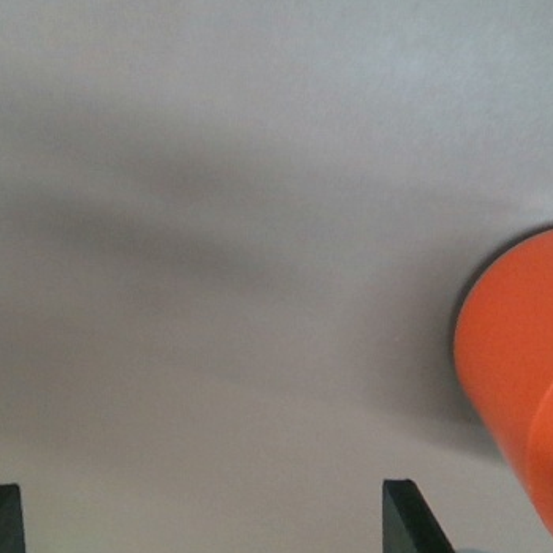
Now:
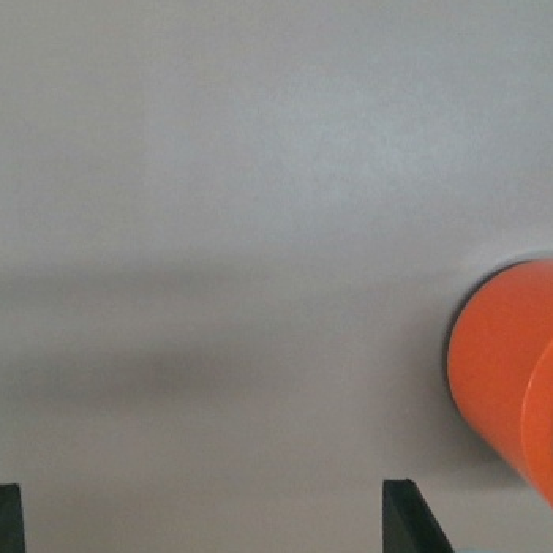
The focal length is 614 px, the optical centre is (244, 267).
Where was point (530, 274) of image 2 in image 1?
out of view
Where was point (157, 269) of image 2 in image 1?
[174, 83]
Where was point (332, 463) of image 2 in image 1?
[294, 368]
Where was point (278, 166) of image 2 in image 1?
[361, 7]
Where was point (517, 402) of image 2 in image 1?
[546, 376]
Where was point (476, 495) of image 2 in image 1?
[432, 450]
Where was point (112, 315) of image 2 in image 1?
[106, 120]
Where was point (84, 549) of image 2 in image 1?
out of view
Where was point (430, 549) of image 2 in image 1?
on the gripper
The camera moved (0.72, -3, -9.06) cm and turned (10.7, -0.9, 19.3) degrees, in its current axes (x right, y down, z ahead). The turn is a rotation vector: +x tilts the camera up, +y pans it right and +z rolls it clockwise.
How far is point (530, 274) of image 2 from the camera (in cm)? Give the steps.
Same point in image 1: out of view, so can't triangulate
Depth ≈ 49.8 cm
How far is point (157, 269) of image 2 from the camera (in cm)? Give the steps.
Same point in image 1: (174, 83)
Lens distortion: small
Without the rotation = (174, 83) rotated by (-10.7, 0.9, -19.3) degrees = (150, 231)
Shift in y = 231 − 269 = -38 px
Pixels from centre = 231 − 267 = -36 px
Depth = (focal length × move down − pixels from centre × move ahead) / shift = (614 × (-3) − (-36) × (-9.06)) / (-38) = (-1842 − 326.16) / (-38) = -2168.16 / (-38) = 57.1 cm
